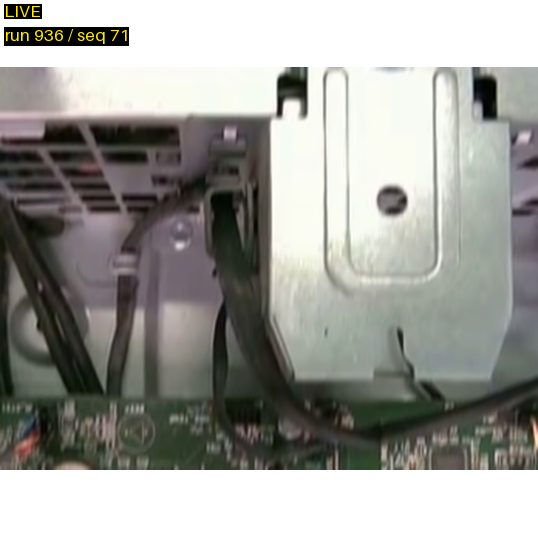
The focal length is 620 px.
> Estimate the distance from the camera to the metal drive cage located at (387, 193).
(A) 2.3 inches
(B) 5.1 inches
(B)
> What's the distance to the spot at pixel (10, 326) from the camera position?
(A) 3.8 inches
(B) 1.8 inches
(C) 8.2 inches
(C)
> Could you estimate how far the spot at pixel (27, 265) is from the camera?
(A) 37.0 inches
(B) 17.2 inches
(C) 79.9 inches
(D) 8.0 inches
(D)
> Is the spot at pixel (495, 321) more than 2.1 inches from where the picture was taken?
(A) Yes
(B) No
(A)
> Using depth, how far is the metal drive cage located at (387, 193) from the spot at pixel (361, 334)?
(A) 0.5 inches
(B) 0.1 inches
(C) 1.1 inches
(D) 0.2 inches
(C)
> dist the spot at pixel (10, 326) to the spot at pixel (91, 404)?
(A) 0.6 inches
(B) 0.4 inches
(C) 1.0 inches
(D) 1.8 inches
(D)
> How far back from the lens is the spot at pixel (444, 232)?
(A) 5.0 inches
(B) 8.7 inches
(A)
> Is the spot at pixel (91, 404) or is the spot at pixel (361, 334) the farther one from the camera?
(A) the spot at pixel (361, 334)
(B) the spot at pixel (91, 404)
(B)
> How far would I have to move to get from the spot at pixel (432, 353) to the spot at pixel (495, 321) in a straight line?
0.6 inches
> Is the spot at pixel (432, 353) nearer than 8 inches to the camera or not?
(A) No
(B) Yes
(B)
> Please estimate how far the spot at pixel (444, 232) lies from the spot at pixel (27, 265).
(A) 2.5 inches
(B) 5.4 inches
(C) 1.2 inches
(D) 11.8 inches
(B)
